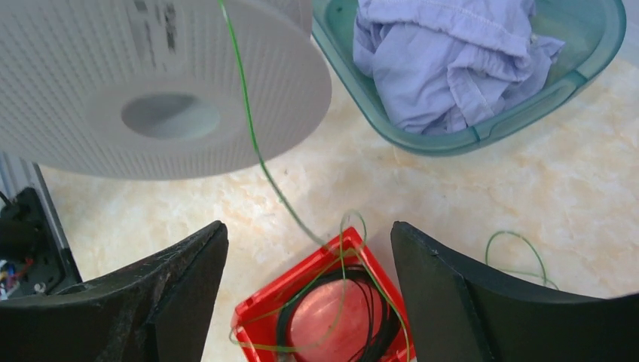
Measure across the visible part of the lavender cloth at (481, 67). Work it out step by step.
True size ≈ 20.9 cm
Opposite edges: (357, 67), (549, 67)
Size in pixels = 549 - 357 = 192 px
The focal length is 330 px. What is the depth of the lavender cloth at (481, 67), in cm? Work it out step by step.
Depth = focal length × true size / size in pixels = 330 × 20.9 / 192 = 35.9 cm
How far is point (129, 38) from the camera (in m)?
0.126
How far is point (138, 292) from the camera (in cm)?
7.5
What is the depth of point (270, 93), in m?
0.178
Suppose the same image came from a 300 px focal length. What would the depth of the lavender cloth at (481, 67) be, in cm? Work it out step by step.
Depth = focal length × true size / size in pixels = 300 × 20.9 / 192 = 32.7 cm
